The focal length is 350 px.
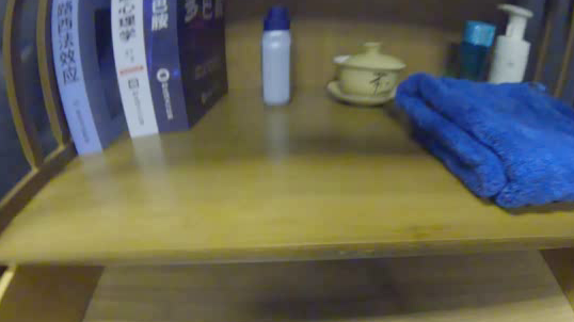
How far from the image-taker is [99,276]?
31.4 centimetres

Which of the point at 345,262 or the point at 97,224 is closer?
the point at 97,224

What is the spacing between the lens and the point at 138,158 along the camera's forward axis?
0.308 m

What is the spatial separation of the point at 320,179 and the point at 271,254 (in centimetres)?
8.2

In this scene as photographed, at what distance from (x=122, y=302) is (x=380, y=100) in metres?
0.352

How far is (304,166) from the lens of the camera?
0.263 meters

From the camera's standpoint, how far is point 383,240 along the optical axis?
0.179 m

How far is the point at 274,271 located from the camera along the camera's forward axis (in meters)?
0.309

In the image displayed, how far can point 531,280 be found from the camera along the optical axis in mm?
263

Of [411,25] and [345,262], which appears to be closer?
[345,262]

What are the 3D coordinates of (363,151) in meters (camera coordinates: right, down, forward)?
(0.061, -0.009, 0.283)

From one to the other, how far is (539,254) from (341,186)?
0.257 metres

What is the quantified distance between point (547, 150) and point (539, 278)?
0.185 metres

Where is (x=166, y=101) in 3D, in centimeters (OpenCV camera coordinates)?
(-12.2, -7.5, 33.8)

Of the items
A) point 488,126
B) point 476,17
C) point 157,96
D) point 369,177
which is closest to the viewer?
point 488,126

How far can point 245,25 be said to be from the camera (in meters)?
0.446

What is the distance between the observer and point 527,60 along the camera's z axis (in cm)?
36.1
